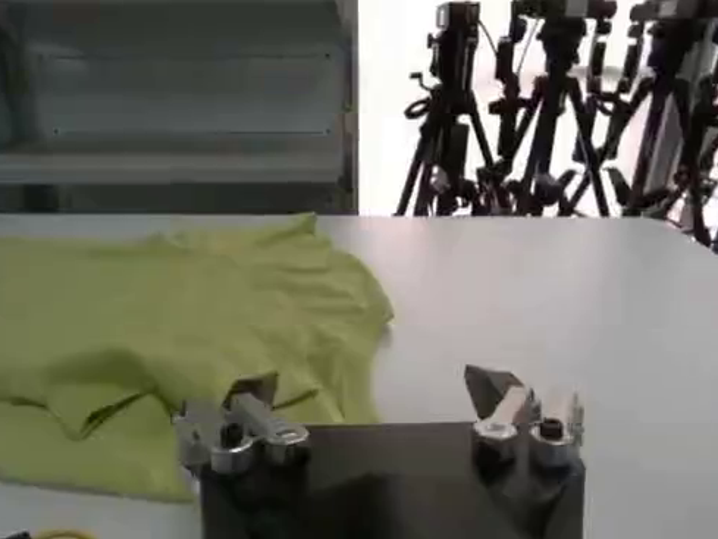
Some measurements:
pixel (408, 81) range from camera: 1.395 m
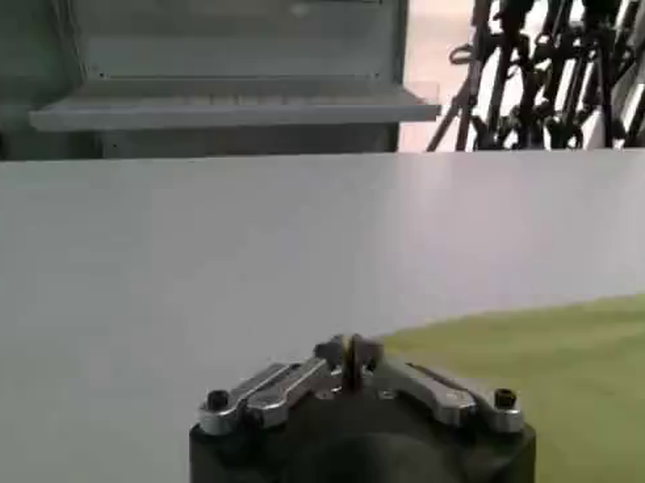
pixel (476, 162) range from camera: 0.421 m
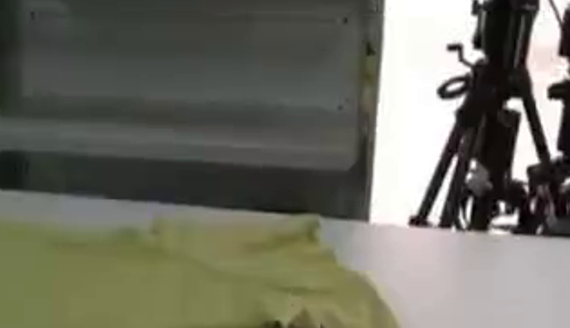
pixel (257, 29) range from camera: 1.413 m
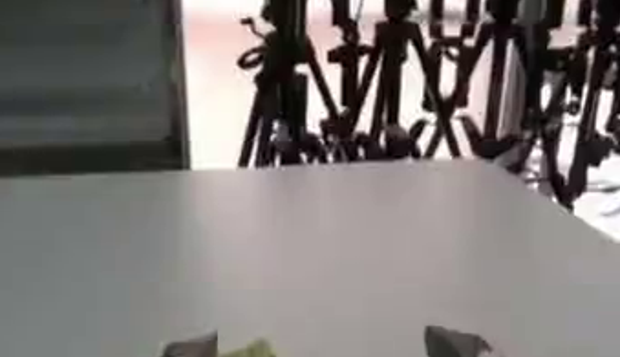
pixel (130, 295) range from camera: 0.410 m
